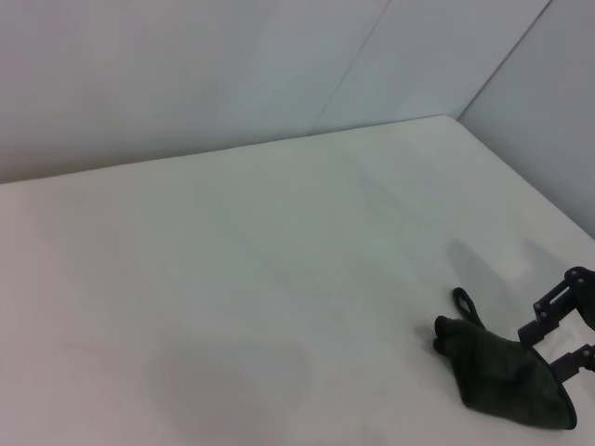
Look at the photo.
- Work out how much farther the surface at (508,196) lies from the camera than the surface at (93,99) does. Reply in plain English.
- Roughly 380 millimetres farther from the camera.
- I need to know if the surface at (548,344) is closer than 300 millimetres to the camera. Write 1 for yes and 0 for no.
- 0
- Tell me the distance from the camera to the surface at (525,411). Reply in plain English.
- I'd estimate 446 millimetres.
